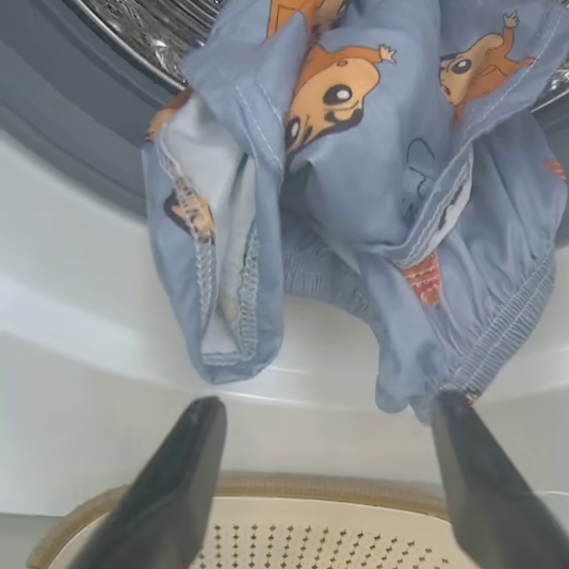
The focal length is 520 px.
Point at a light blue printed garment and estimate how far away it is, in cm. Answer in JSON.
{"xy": [355, 181], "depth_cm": 14.3}
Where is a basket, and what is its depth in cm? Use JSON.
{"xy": [345, 538], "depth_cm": 36.2}
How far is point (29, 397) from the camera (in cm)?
26.2
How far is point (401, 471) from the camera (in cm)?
32.9
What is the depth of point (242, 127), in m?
0.141
